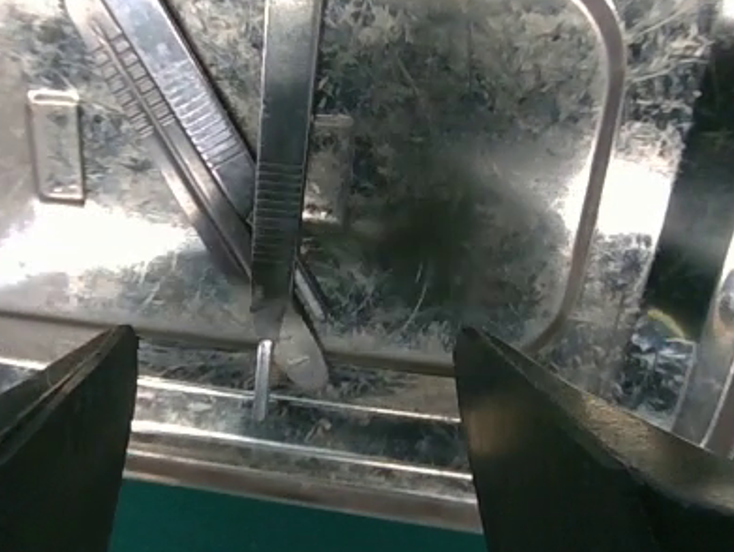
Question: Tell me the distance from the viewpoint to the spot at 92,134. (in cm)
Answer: 15.6 cm

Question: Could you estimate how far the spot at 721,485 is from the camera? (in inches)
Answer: 2.9 in

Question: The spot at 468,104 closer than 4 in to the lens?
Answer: no

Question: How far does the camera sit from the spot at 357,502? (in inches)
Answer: 7.5 in

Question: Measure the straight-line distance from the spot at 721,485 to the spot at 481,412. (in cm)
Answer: 5.9 cm

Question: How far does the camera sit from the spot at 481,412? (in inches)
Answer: 5.2 in

